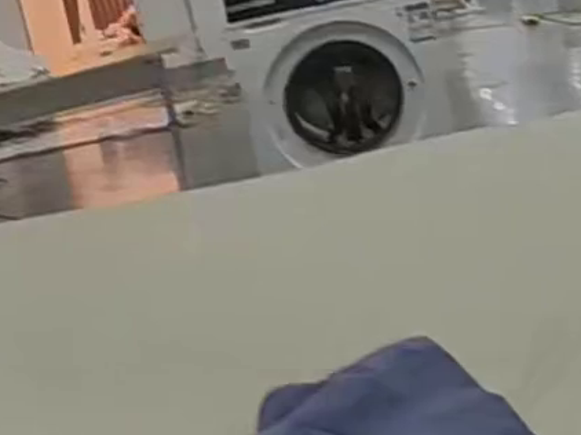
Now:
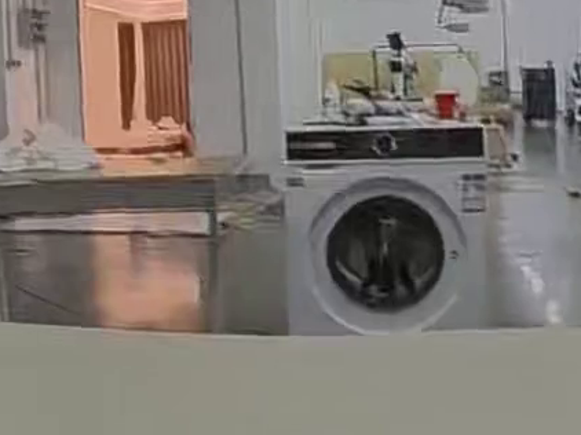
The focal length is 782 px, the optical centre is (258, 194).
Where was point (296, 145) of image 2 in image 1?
[235, 7]
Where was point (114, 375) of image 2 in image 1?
[81, 246]
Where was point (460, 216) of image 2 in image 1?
[411, 47]
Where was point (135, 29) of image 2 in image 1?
out of view
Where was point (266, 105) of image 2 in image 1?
out of view
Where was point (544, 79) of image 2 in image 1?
out of view
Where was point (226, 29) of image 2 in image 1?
out of view
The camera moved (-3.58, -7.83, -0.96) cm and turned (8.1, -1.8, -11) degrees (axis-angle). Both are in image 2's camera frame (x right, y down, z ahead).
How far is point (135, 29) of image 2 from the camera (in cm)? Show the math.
In image 1: out of view, so can't triangulate
Estimated depth ~ 800.4 cm
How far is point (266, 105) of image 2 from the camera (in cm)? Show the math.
In image 1: out of view, so can't triangulate
Estimated depth ~ 731.2 cm
